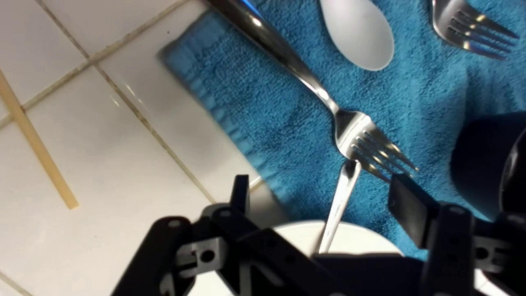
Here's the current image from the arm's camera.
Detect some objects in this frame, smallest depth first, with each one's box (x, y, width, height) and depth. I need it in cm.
wooden chopstick: [0, 70, 79, 139]; 14.7 cm
silver utensil handle: [207, 0, 132, 114]; 16.0 cm
white plastic spoon: [320, 0, 74, 71]; 18.1 cm
dark blue mug: [450, 111, 76, 109]; 19.5 cm
white plate: [189, 220, 214, 76]; 19.7 cm
silver metal fork: [207, 0, 211, 182]; 20.0 cm
silver metal fork: [431, 0, 88, 59]; 20.0 cm
silver utensil handle: [318, 160, 44, 94]; 20.8 cm
blue towel: [161, 0, 365, 259]; 21.2 cm

